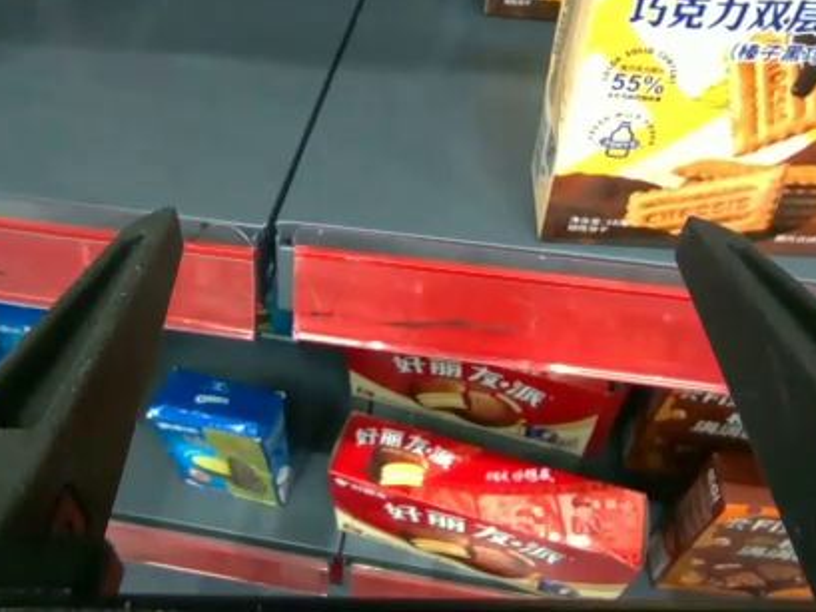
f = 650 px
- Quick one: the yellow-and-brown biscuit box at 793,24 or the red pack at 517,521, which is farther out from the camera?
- The red pack
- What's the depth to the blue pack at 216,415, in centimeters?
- ~53.7 centimeters
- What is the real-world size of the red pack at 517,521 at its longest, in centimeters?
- ~24.0 centimeters
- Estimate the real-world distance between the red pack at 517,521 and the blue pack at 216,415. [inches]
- ~10.0 inches
